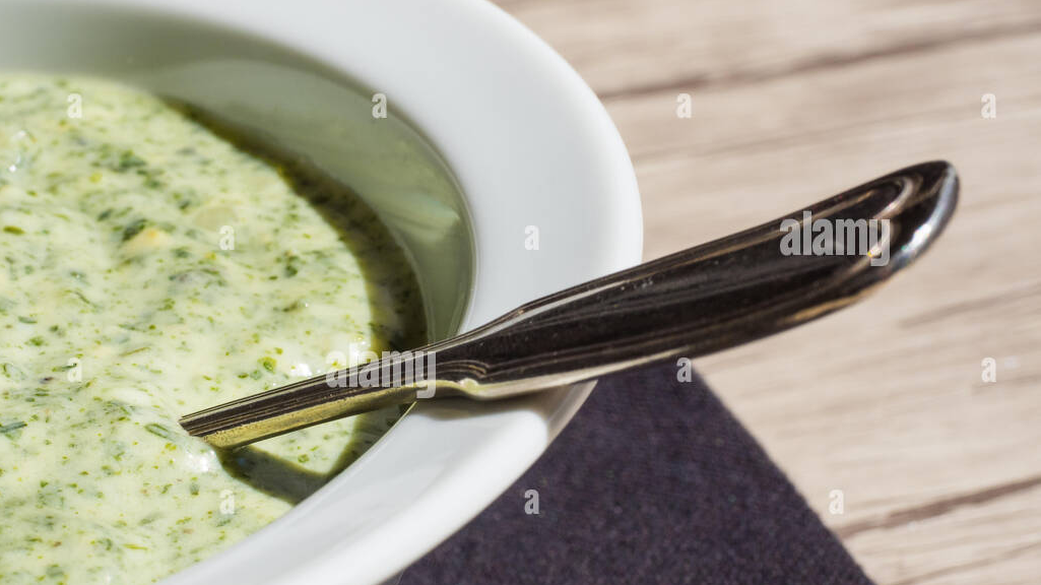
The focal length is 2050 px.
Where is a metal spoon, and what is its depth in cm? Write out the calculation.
Pixel: (635, 310)
Edge pixels: (191, 432), (952, 209)
Apparent size = sqrt((952 - 191)**2 + (432 - 209)**2) = 793 px
Physical size ~ 10.0 cm
Distance from the camera = focal length * physical size / apparent size = 2050 * 10.0 / 793 = 25.9 cm
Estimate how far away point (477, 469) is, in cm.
25.3
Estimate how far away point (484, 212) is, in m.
0.307
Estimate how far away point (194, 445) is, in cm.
29.7
